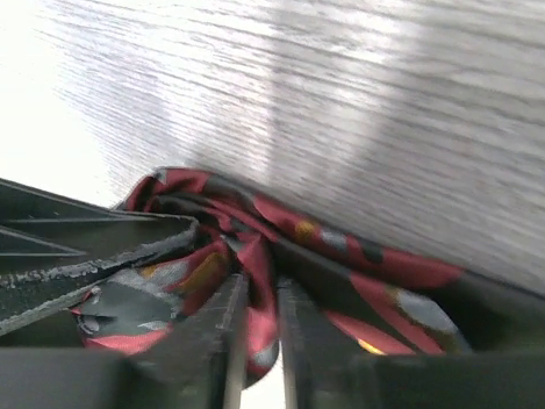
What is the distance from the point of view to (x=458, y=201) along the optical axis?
0.104 meters

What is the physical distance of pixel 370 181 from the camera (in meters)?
0.118

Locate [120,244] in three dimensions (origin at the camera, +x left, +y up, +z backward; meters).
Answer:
(0.049, -0.013, -0.145)

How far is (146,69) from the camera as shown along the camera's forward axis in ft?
0.510

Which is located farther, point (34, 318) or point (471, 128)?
point (34, 318)

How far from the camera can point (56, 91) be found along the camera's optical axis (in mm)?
206

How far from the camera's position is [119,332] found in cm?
14.3

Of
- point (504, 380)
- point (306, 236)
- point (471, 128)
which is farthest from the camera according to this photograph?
point (306, 236)

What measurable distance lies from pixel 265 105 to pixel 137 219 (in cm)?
6.4

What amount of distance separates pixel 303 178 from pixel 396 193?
29mm

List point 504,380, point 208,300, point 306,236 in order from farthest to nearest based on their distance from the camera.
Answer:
point 306,236, point 208,300, point 504,380

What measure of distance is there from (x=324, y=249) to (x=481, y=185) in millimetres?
50

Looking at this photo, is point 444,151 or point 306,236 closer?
point 444,151

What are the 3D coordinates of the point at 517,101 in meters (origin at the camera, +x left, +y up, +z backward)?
(-0.046, 0.019, -0.087)

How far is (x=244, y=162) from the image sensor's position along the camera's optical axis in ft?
0.480

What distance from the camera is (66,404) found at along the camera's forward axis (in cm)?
3.5

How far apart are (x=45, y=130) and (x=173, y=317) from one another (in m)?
0.149

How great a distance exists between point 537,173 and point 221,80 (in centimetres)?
8.7

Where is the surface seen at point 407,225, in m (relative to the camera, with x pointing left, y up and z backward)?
(-0.035, -0.006, -0.117)

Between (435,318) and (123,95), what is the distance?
133 mm

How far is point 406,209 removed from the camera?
11.5 cm

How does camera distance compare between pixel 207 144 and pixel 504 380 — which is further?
pixel 207 144

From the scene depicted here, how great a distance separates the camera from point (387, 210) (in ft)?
0.390
